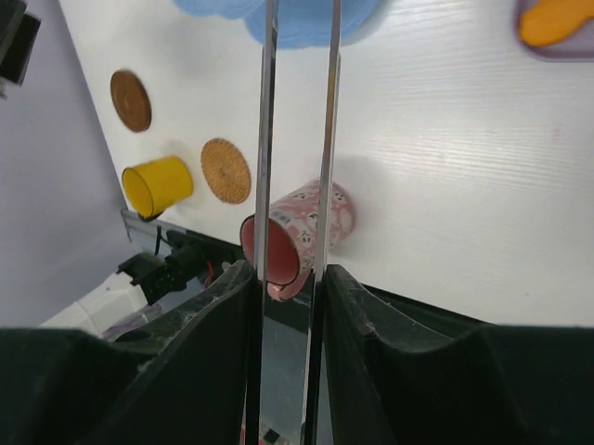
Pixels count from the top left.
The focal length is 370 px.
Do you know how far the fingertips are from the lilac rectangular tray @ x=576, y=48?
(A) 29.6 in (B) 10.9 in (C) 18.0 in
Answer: (B) 10.9 in
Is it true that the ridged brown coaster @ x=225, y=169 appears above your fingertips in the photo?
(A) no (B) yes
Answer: (B) yes
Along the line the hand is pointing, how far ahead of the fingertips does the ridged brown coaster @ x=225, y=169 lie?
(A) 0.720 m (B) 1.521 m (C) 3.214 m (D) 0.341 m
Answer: (D) 0.341 m
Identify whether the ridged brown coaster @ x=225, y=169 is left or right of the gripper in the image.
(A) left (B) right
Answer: (A) left
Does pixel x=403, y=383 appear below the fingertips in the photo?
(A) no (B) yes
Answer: (B) yes
